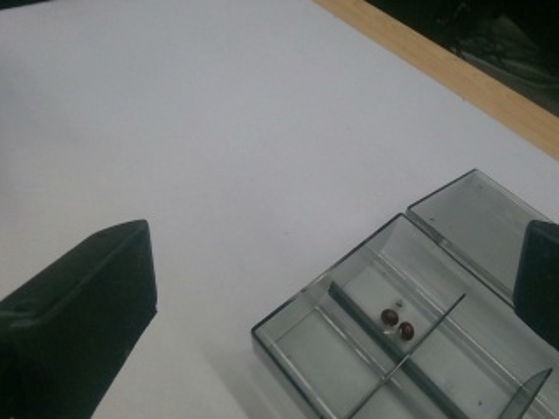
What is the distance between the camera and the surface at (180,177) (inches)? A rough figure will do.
About 12 inches.
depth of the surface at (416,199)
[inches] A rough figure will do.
About 12 inches.
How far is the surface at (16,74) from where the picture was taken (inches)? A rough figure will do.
About 15 inches.
